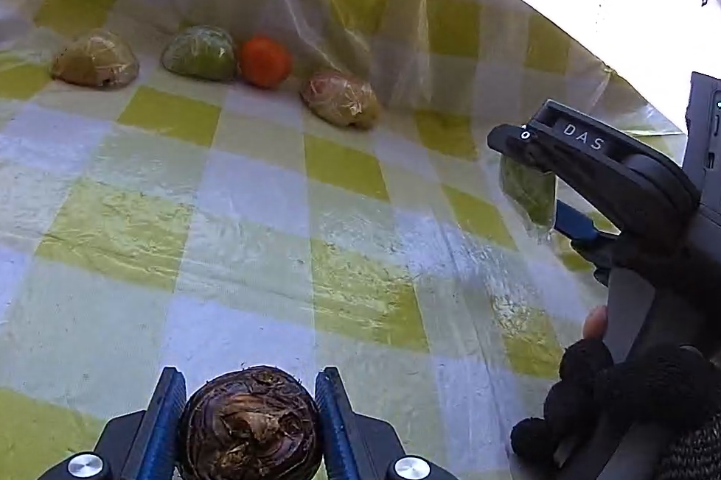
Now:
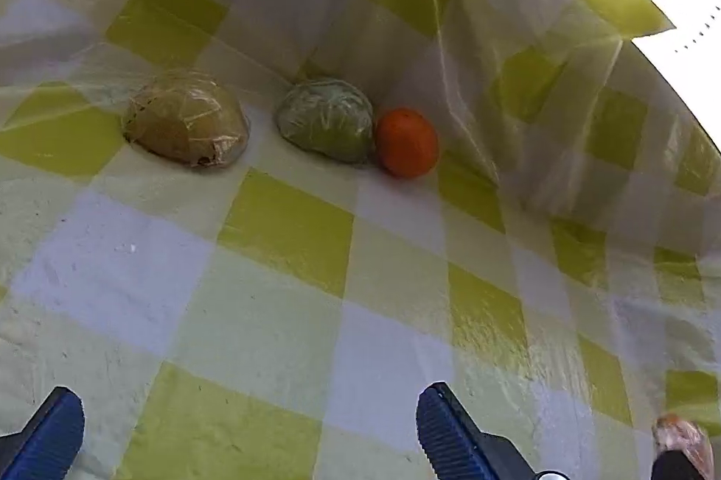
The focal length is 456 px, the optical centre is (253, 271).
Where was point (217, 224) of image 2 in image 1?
[116, 114]
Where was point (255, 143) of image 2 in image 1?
[145, 73]
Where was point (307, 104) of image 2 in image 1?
[180, 42]
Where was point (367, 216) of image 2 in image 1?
[232, 108]
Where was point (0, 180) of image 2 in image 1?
out of view
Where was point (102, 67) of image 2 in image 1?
[32, 40]
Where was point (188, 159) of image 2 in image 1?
[95, 83]
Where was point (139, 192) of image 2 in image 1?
[62, 102]
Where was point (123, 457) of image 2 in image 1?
[52, 222]
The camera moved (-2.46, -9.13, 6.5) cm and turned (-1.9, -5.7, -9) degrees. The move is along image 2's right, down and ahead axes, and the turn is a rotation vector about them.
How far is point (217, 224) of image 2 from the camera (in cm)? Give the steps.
In image 1: (116, 114)
Lens distortion: too large to triangulate
Depth ≈ 18.7 cm
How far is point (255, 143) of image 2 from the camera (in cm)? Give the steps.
In image 1: (145, 73)
Lens distortion: too large to triangulate
Depth ≈ 23.2 cm
